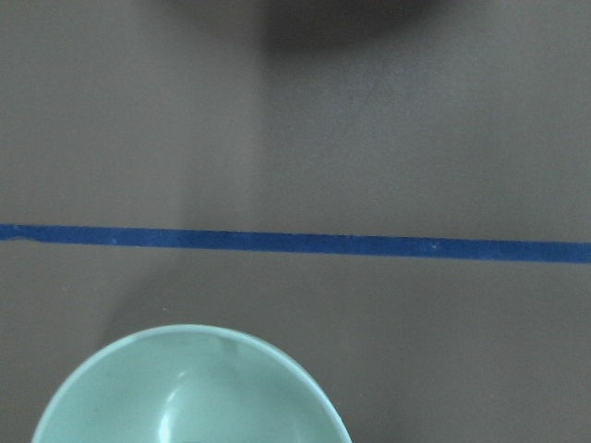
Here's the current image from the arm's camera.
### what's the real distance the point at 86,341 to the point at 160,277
5.3 centimetres

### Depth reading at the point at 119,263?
23.0 centimetres

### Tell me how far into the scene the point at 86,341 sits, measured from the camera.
22.9 centimetres

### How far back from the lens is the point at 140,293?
22.7 centimetres

